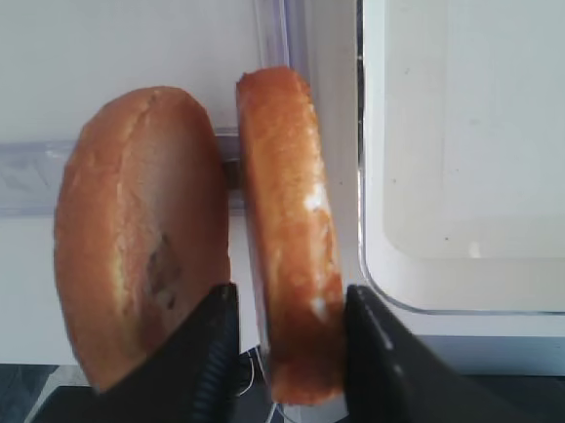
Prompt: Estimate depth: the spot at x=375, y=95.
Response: 6.7 in.

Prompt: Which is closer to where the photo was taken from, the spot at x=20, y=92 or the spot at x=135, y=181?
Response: The spot at x=135, y=181.

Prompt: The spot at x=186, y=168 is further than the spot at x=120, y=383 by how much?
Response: 2.8 in.

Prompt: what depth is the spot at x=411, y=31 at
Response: 6.4 in.

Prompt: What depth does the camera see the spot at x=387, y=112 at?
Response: 7.0 in.

